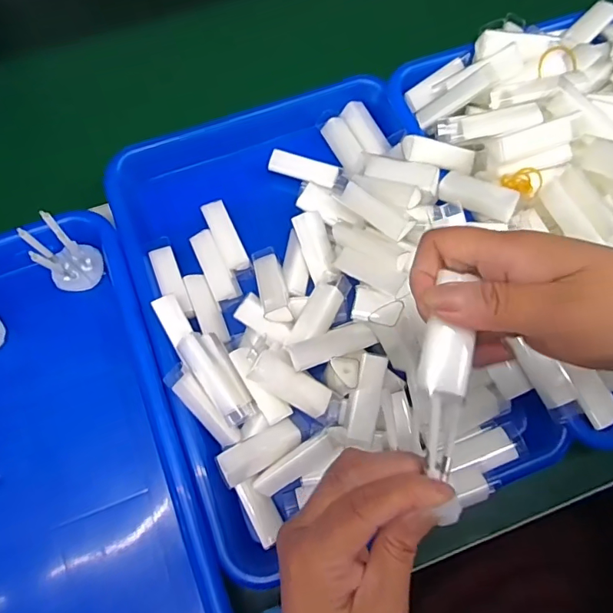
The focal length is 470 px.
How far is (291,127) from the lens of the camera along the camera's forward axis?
40.4 centimetres

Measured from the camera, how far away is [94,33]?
643 millimetres

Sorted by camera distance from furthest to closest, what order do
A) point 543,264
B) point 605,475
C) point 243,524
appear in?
point 605,475 > point 243,524 > point 543,264

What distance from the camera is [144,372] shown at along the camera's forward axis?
12.57 inches

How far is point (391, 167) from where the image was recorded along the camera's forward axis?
35.4 centimetres

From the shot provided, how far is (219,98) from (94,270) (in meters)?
0.50

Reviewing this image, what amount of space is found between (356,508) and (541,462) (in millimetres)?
167

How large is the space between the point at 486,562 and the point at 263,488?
15.4 cm

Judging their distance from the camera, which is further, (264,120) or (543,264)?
(264,120)

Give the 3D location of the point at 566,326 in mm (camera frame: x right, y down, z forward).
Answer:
(101, 8, 182)

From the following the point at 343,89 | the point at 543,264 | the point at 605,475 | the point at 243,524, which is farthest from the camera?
the point at 343,89

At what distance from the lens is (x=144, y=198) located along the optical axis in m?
0.37

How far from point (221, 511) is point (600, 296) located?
245mm

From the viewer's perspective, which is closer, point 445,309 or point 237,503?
point 445,309

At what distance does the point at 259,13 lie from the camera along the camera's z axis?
71.0 cm

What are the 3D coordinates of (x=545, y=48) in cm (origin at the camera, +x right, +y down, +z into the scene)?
(18.2, -19.6, 35.7)

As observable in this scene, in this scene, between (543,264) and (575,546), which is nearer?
(543,264)

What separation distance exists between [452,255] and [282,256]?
0.18 meters

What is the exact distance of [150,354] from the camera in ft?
1.06

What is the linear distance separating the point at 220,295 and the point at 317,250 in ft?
0.26

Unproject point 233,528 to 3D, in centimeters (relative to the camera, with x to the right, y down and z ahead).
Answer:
(-4.6, 14.2, 29.8)

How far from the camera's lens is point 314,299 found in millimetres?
333

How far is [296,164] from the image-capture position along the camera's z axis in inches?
14.79
